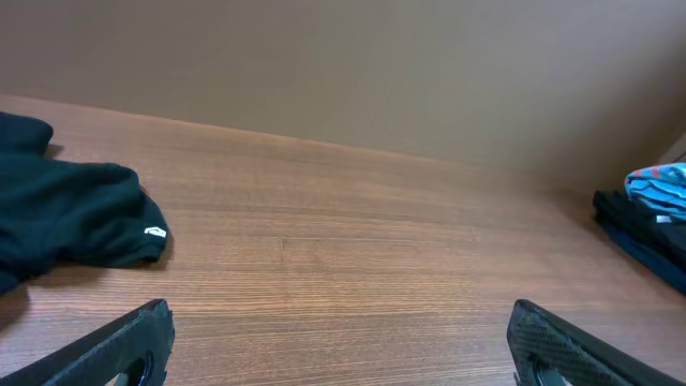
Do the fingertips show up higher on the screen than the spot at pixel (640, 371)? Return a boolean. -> True
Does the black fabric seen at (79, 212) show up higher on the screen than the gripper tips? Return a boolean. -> True
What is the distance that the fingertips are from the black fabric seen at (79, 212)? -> Approximately 28.6 centimetres
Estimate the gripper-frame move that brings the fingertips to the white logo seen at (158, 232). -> 16.8 centimetres left, then 9.7 centimetres down, then 19.5 centimetres forward
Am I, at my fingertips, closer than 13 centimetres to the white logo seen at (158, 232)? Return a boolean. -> False
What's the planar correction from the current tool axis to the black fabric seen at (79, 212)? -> 21.6 centimetres left, then 6.6 centimetres down
